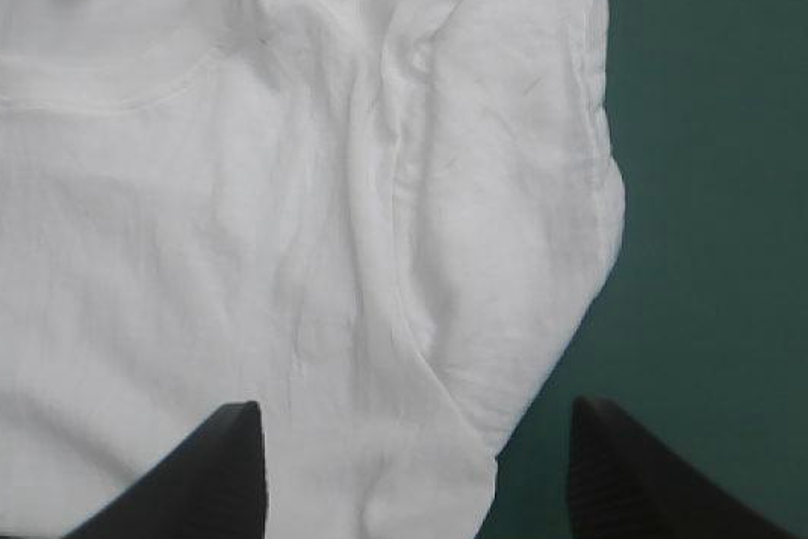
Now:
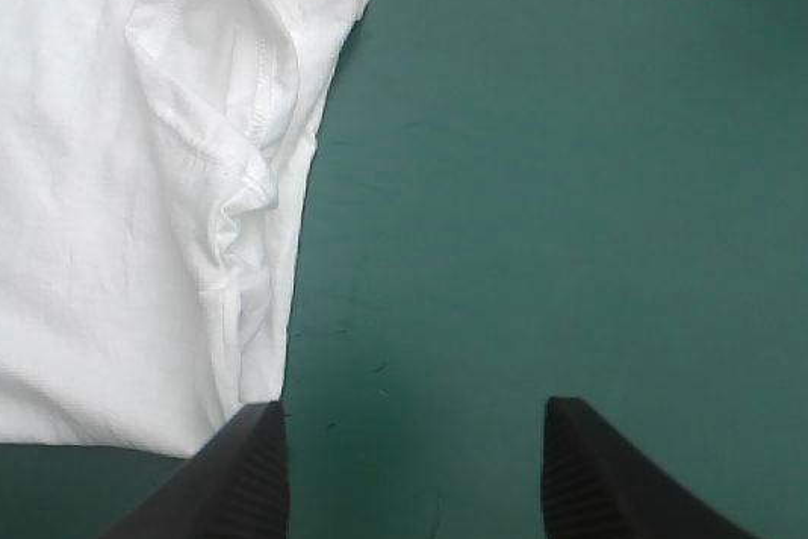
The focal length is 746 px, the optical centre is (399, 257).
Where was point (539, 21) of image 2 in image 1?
[758, 128]
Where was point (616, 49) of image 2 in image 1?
out of view
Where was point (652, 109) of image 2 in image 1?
out of view
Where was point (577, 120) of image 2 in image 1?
[803, 245]
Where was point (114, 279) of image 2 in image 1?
[278, 399]
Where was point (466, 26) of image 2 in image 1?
[668, 133]
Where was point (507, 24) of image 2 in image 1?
[718, 132]
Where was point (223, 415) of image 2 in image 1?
out of view
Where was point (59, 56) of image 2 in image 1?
[240, 167]
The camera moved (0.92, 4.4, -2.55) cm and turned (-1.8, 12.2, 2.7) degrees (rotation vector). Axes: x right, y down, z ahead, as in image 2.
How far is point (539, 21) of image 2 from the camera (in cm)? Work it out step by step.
Same point in image 1: (758, 128)
Lens distortion: small
Corrected for the turn = (758, 128) rotated by (1.8, -12.2, -2.7) degrees = (573, 102)
Shift in y = 102 - 21 = 81 px
Pixels from centre = 102 - 257 = -155 px
Depth = (focal length · move down - pixels from centre · move ahead) / shift = (746 · 4.4 - (-155) · (-2.55)) / 81 = (3282.4 - 395.25) / 81 = 2887.15 / 81 = 35.6 cm
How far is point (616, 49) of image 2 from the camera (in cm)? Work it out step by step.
Same point in image 1: out of view, so can't triangulate
Estimated depth ≈ 35.9 cm
